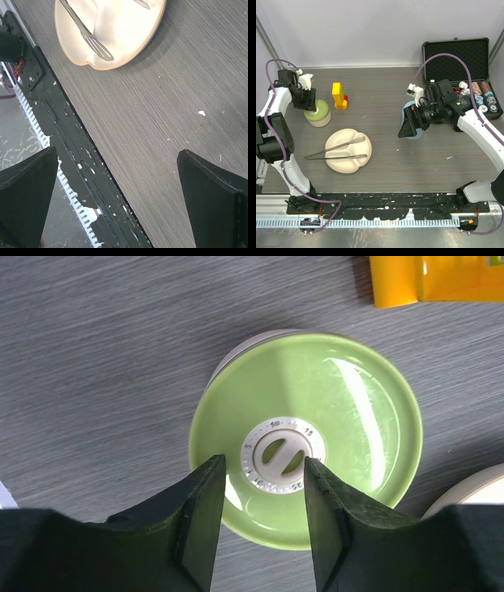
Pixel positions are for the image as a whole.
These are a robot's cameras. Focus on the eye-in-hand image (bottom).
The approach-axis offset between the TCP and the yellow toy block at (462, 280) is 72 millimetres.
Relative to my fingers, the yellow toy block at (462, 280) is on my right.
